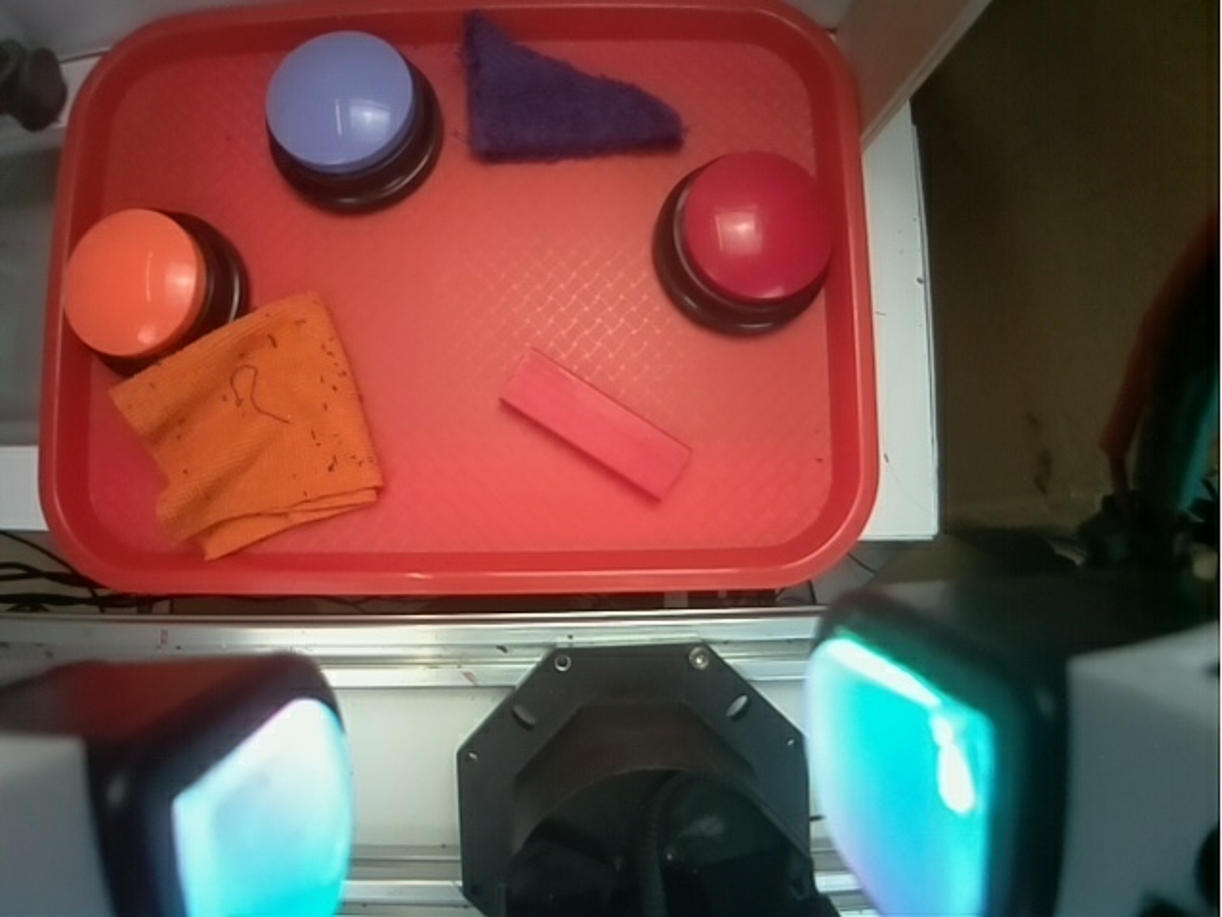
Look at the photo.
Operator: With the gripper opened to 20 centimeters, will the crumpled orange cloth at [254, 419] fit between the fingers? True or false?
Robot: true
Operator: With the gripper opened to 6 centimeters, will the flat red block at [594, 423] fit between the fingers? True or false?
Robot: true
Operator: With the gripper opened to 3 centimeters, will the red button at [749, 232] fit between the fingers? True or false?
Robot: false
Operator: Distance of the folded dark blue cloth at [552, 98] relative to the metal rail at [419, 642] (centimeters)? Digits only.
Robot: 25.9
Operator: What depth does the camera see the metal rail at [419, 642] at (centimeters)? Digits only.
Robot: 27.4
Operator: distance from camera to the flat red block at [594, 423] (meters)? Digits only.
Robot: 0.292
